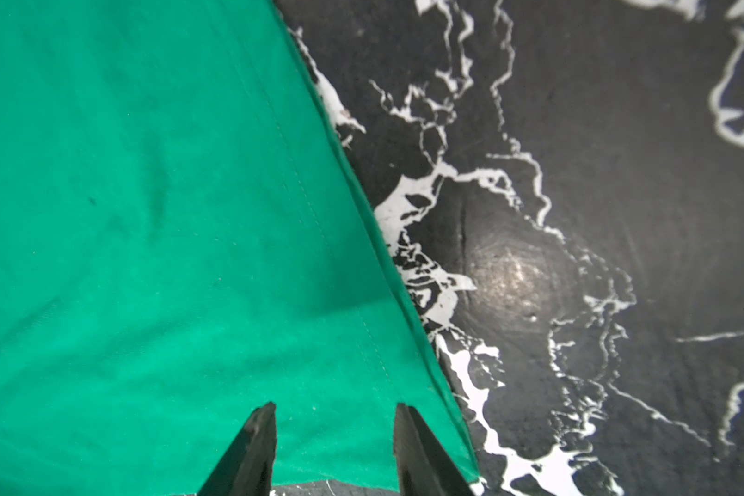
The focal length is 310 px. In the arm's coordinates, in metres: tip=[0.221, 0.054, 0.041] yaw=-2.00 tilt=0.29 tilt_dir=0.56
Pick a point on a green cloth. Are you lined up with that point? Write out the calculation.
Green cloth: at (97, 205)
Where the gripper would land: (356, 357)
Offset right in the image ~ -0.115 m
Offset up in the image ~ 0.052 m
Image right, in the arm's axes = (cos(yaw), sin(yaw)) = (cos(-2.00), sin(-2.00)) = (-0.416, -0.909)
Image up, in the arm's axes = (-sin(yaw), cos(yaw)) = (0.909, -0.416)
Move = offset right * image right + offset up * image up = -0.115 * (-0.416, -0.909) + 0.052 * (0.909, -0.416) = (0.095, 0.083) m
Target = tip + move = (0.221, 0.054) + (0.095, 0.083) = (0.316, 0.137) m
Length of the move = sqrt(0.095**2 + 0.083**2) = 0.126 m
Lined up (within 0.02 m)? 0.126 >= 0.02, so no
